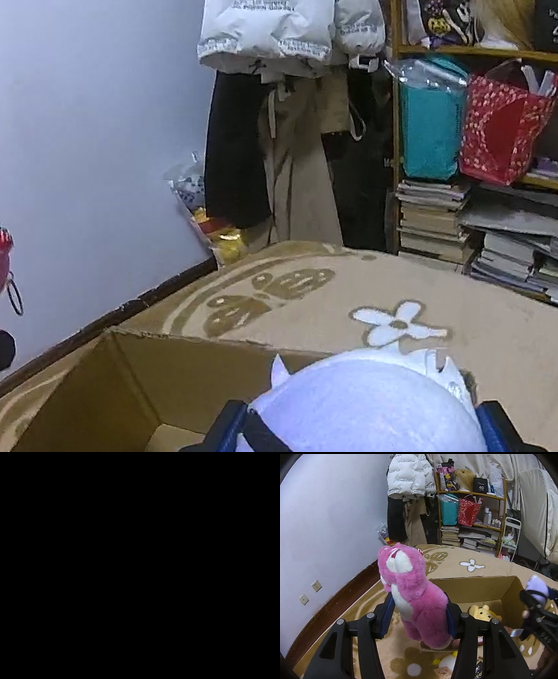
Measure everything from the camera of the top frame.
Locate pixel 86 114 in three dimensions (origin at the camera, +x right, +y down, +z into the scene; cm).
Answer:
(-56.1, -33.5, 106.3)

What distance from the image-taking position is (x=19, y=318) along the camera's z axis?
1.01 metres

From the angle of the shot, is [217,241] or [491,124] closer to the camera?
[491,124]

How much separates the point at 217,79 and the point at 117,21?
374 mm

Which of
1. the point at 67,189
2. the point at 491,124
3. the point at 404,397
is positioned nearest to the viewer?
the point at 404,397

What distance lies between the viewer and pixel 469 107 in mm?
877

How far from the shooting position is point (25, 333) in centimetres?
102.4

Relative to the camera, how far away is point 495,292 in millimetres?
443

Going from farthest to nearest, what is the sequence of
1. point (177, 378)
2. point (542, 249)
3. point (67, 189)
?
1. point (67, 189)
2. point (542, 249)
3. point (177, 378)

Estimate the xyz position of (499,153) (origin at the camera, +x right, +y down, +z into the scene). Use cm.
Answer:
(49.8, -18.7, 85.0)

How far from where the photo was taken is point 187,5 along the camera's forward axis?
118.1 centimetres

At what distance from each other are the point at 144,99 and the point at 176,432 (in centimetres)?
108.6

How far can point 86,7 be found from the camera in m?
0.97

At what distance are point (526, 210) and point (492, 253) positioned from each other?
0.15 metres

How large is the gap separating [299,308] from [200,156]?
37.09 inches

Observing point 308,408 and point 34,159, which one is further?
point 34,159

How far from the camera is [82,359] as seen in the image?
0.794 feet

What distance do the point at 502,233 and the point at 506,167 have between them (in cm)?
21.8

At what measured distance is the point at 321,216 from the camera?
1.20 meters

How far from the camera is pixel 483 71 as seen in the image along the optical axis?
2.893 feet

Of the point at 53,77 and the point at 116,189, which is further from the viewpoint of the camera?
the point at 116,189

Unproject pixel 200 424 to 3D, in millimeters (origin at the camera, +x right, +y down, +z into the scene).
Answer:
(-65, 148, 286)

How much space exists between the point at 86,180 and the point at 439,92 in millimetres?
968
